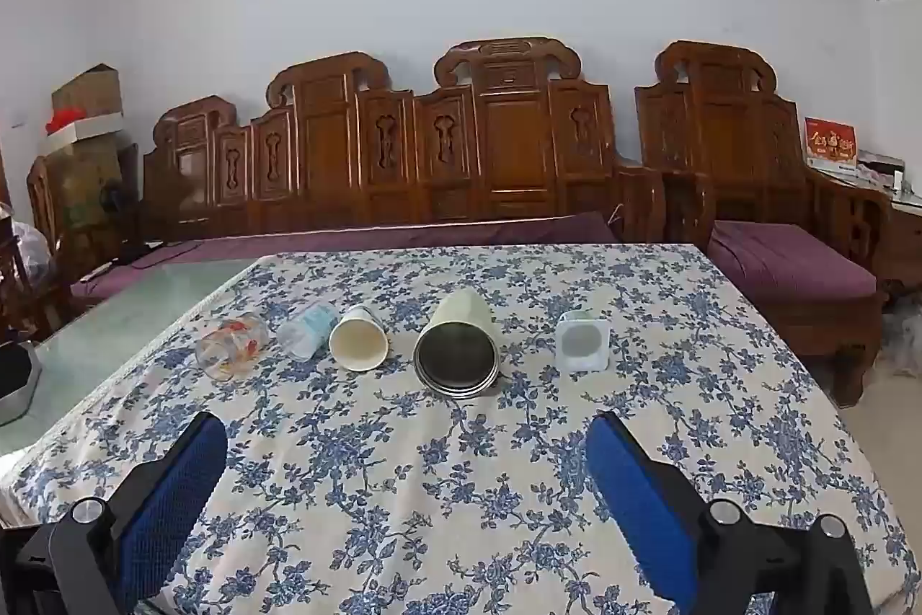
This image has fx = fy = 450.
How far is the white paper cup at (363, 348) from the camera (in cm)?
58.7
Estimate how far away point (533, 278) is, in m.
0.748
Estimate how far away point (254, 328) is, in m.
0.603
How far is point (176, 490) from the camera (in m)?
0.081
